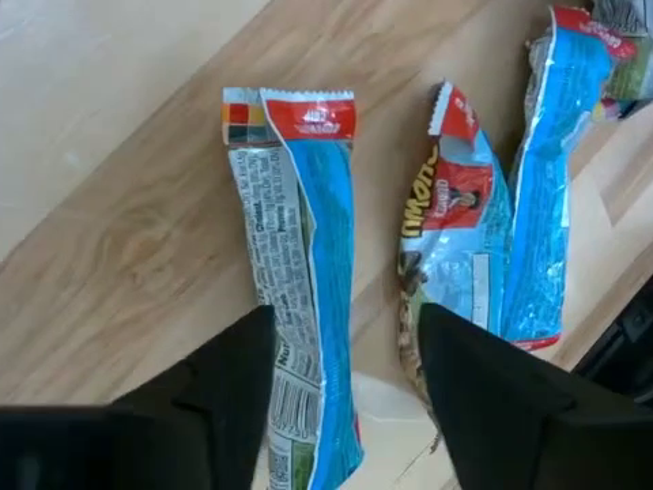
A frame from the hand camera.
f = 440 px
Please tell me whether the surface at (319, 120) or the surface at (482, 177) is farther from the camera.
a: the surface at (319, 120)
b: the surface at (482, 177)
b
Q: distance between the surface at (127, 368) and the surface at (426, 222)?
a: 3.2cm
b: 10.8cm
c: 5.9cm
b
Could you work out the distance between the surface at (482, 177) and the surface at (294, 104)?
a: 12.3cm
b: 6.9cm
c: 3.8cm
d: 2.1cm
b
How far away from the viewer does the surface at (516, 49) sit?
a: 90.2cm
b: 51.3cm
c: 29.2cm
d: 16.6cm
d
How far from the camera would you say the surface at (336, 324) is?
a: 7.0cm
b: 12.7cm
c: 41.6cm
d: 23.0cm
b
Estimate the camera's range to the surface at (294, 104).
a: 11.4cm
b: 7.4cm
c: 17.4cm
a
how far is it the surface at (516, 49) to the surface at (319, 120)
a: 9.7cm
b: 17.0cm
a
